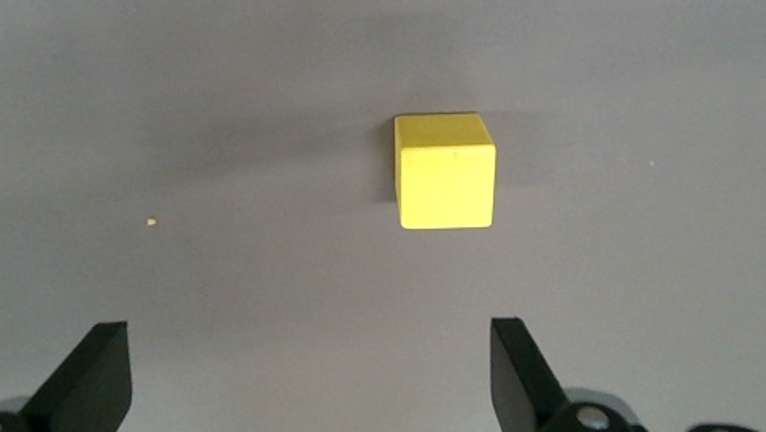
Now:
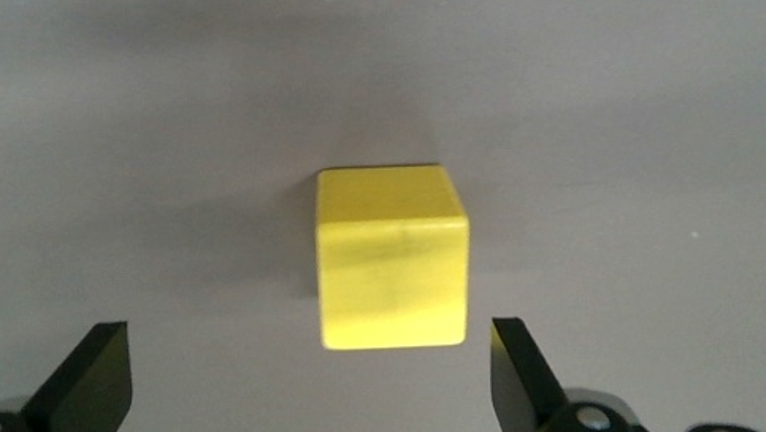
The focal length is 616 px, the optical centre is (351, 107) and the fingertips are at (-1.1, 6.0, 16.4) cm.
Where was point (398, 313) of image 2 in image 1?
[450, 207]
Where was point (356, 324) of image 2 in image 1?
[422, 213]
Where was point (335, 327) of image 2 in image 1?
[408, 215]
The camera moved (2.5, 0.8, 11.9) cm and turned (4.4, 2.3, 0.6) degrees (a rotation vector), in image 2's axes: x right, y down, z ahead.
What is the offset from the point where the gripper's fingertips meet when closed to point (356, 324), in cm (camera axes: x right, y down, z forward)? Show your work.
Same point in image 1: (422, 213)
Lens distortion: small
With the camera's turn undone = (422, 213) rotated by (-4.4, -2.3, -0.6) degrees = (399, 261)
Shift in y = 261 - 324 = -63 px
Pixels from centre = 261 - 107 = 154 px
Depth = (focal length × move down - pixels from centre × move ahead) / shift = (616 × 0.8 - 154 × 11.9) / (-63) = (492.8 - 1832.6) / (-63) = -1339.8 / (-63) = 21.3 cm
Right of the camera = (x - centre x) × depth / focal length = (356 - 351) × 21.3 / 616 = 0.2 cm
Down from the camera = (y - centre y) × depth / focal length = (324 - 107) × 21.3 / 616 = 7.5 cm
Offset = (right, down, depth) - fingertips = (0.2, 7.5, 21.3) - (-1.1, 6.0, 16.4) = (1.3, 1.5, 4.9) cm
If I closed now, would that point be between the fingertips? no
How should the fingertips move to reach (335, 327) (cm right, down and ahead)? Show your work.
Same point in image 1: (408, 215)
Lens distortion: small
With the camera's turn undone = (408, 215) rotated by (-4.4, -2.3, -0.6) degrees = (385, 264)
Shift in y = 264 - 327 = -63 px
Pixels from centre = 264 - 107 = 157 px
Depth = (focal length × move down - pixels from centre × move ahead) / shift = (616 × 0.8 - 157 × 11.9) / (-63) = (492.8 - 1868.3) / (-63) = -1375.5 / (-63) = 21.8 cm
Right of the camera = (x - centre x) × depth / focal length = (335 - 351) × 21.8 / 616 = -0.6 cm
Down from the camera = (y - centre y) × depth / focal length = (327 - 107) × 21.8 / 616 = 7.8 cm
Offset = (right, down, depth) - fingertips = (-0.6, 7.8, 21.8) - (-1.1, 6.0, 16.4) = (0.5, 1.8, 5.4) cm
If I closed now, would that point be between the fingertips? no
